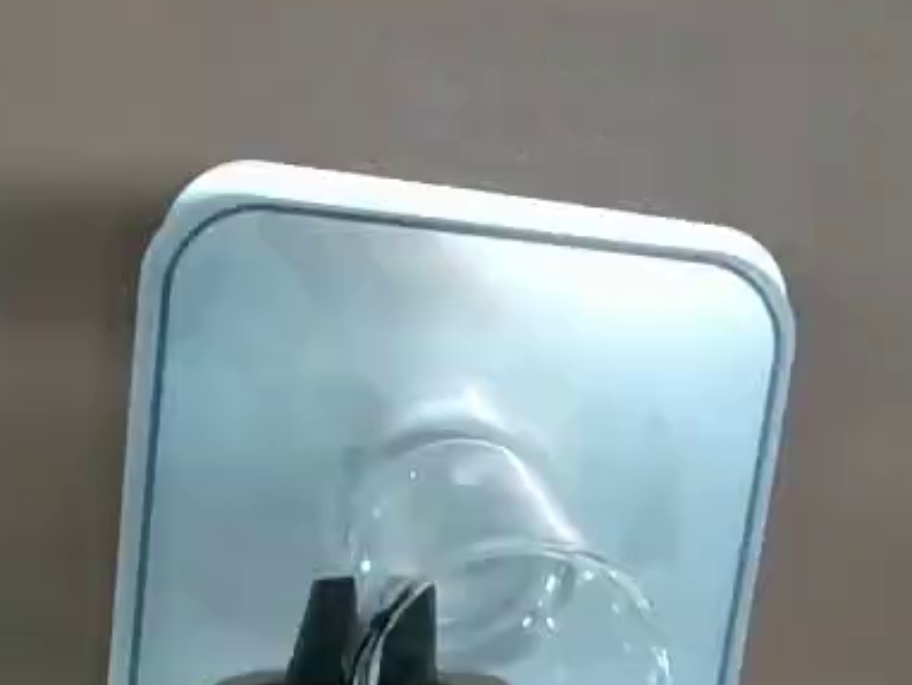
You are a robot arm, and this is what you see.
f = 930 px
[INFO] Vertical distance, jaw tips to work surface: 3.2 in
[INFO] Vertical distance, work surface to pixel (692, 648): 1.2 in
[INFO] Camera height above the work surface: 9.0 in
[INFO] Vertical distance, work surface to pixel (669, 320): 1.2 in
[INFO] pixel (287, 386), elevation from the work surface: 1.3 in
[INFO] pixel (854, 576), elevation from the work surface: 0.0 in
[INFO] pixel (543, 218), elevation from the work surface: 1.1 in
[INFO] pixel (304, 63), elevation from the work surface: 0.0 in
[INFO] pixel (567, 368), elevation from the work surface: 1.2 in
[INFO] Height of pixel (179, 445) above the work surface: 1.3 in
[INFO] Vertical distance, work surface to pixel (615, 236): 1.1 in
